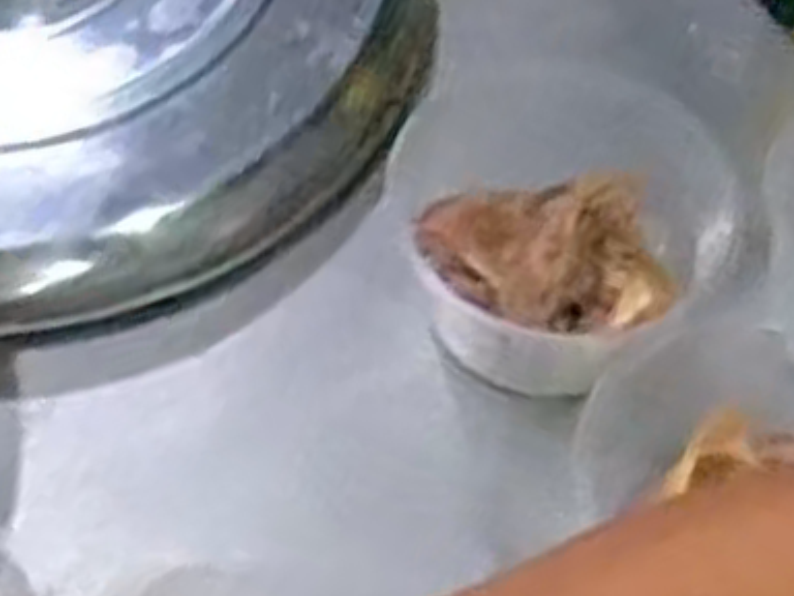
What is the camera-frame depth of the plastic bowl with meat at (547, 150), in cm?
68.7
